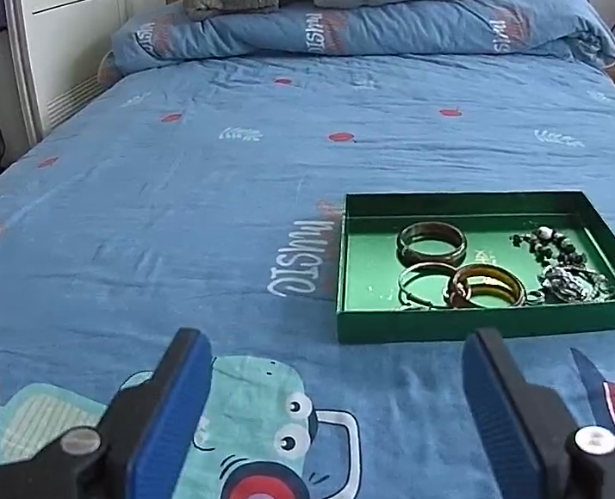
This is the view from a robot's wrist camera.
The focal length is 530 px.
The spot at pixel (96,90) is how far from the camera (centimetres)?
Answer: Approximately 183.3 centimetres.
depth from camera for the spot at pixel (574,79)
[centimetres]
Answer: Approximately 122.7 centimetres.
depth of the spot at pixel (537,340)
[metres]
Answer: Approximately 0.433 metres.
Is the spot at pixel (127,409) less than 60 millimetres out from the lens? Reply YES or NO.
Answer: NO.
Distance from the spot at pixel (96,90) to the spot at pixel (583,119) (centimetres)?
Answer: Approximately 166.7 centimetres.
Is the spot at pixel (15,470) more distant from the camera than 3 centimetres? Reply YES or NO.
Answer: YES.
